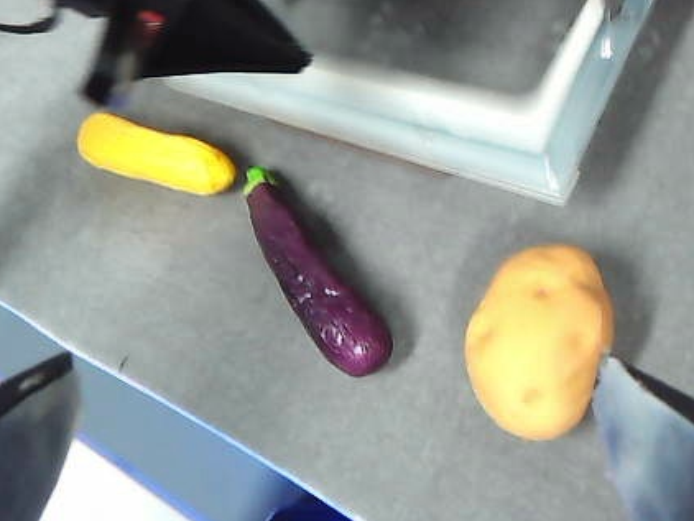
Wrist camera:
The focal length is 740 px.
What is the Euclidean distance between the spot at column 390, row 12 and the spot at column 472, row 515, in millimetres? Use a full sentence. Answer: A string stretched from the spot at column 390, row 12 to the spot at column 472, row 515 would measure 326 mm.
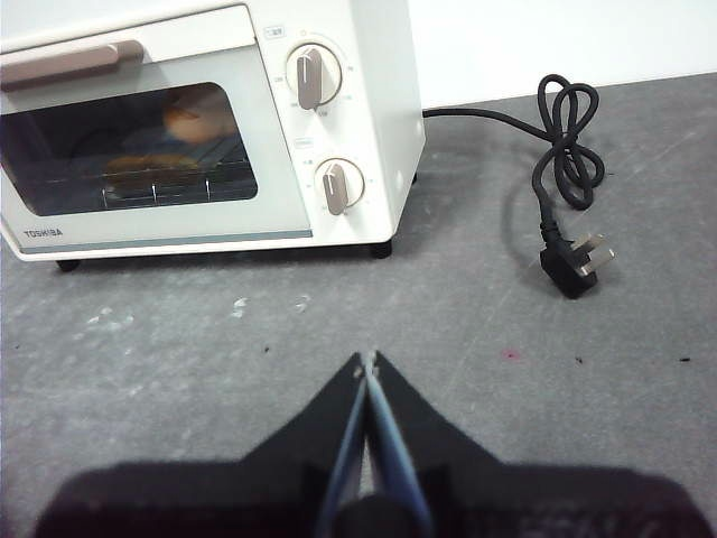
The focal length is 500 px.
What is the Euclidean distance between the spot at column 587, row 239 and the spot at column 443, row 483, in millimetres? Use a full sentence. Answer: A string stretched from the spot at column 587, row 239 to the spot at column 443, row 483 would measure 296 mm.
